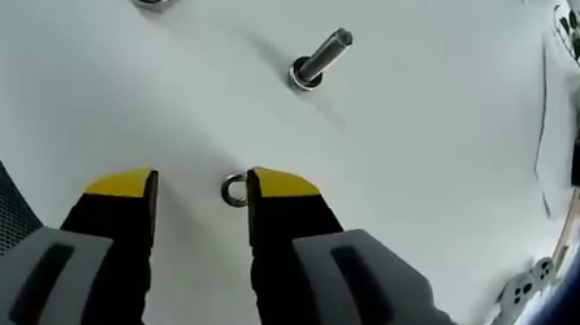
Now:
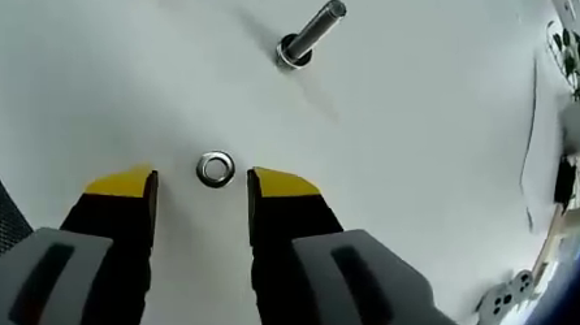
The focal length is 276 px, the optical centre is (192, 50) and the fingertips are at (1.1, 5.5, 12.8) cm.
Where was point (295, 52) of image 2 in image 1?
[307, 75]
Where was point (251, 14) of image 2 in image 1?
[265, 40]
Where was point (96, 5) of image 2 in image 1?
[111, 40]
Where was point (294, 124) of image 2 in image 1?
[308, 142]
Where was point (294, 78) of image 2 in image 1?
[306, 99]
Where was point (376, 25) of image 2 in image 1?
[383, 36]
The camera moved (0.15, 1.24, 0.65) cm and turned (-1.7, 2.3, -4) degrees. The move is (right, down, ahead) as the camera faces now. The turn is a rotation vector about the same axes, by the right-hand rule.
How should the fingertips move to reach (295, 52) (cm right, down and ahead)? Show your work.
Match in image 1: (307, 75)
Lens distortion: too large to triangulate
Depth by eye ~ 13.6 cm
Right of the camera ~ 5.4 cm
Down from the camera ~ 0.1 cm
From the fingertips = (right, down, depth) - fingertips = (5.4, 0.1, 13.6) - (1.1, 5.5, 12.8) = (4.3, -5.4, 0.8) cm
Between the fingers? no
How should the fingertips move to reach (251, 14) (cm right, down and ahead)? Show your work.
Match in image 1: (265, 40)
Lens distortion: small
Corrected for the turn = (265, 40) rotated by (1.7, -2.3, 4) degrees = (254, 37)
Parallax in y = 37 - 14 = 23 px
Pixels from centre = 37 - 50 = -13 px
Depth = (focal length * move down - pixels from centre * move ahead) / parallax = (276 * 1.24 - (-13) * 0.65) / 23 = (342.24 - (-8.45)) / 23 = 350.69 / 23 = 15.2 cm
Right of the camera = (x - centre x) * depth / focal length = (251 - 192) * 15.2 / 276 = 3.2 cm
Down from the camera = (y - centre y) * depth / focal length = (14 - 50) * 15.2 / 276 = -2.0 cm
From the fingertips = (right, down, depth) - fingertips = (3.2, -2.0, 15.2) - (1.1, 5.5, 12.8) = (2.1, -7.5, 2.4) cm
Between the fingers? no
